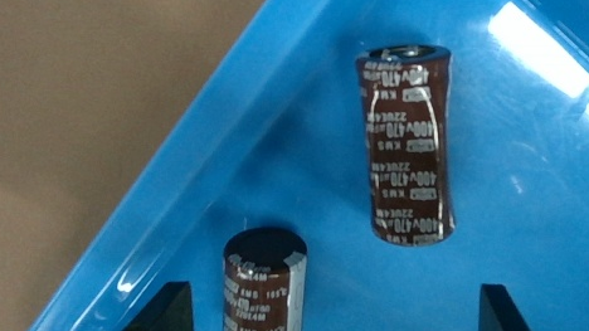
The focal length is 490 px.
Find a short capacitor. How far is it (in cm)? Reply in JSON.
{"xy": [261, 298], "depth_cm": 16.6}
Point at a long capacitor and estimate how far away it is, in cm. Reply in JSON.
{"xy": [407, 144], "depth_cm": 14.9}
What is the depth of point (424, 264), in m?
0.195
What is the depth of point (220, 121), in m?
0.143
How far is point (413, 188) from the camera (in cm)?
15.4
